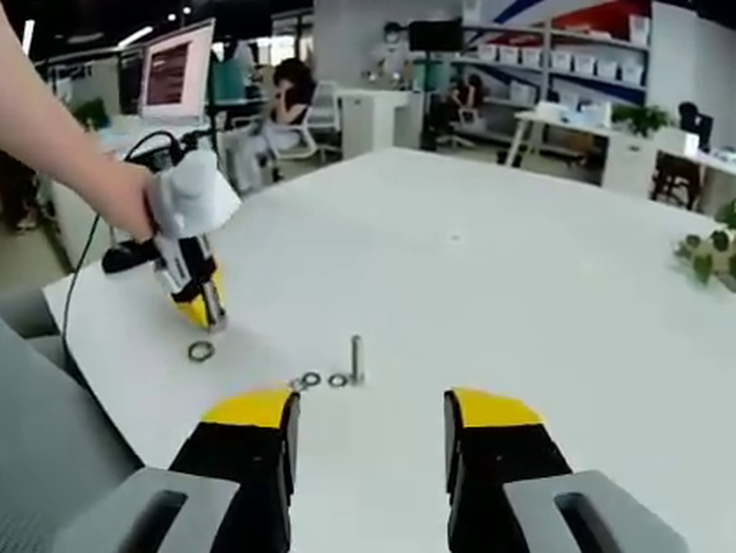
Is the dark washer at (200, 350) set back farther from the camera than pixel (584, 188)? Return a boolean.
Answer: false
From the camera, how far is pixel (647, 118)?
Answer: 227 centimetres.
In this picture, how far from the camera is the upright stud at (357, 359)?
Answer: Roughly 35 centimetres.
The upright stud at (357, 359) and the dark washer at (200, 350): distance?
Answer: approx 19 centimetres
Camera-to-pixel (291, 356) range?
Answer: I'd say 39 centimetres.
